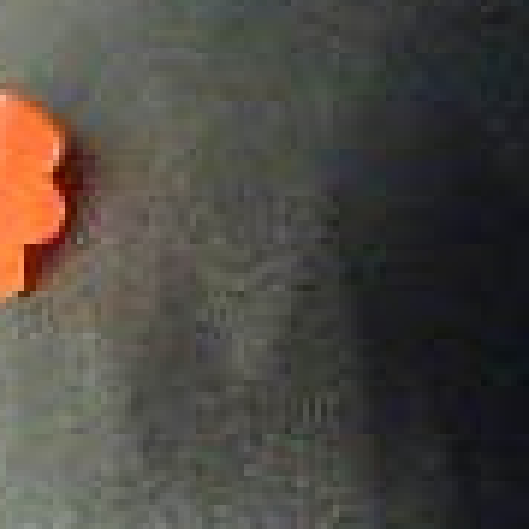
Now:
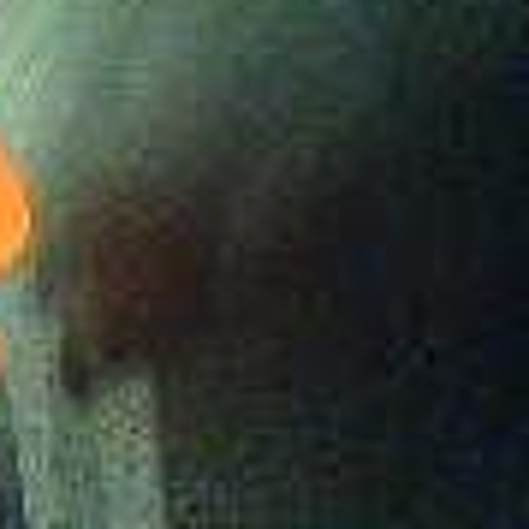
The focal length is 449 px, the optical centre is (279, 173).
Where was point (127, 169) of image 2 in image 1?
out of view
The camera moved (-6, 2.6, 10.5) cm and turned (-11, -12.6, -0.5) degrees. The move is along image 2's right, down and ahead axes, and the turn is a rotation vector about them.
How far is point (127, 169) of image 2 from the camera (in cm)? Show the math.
In image 1: out of view, so can't triangulate
Depth by eye ~ 9.0 cm
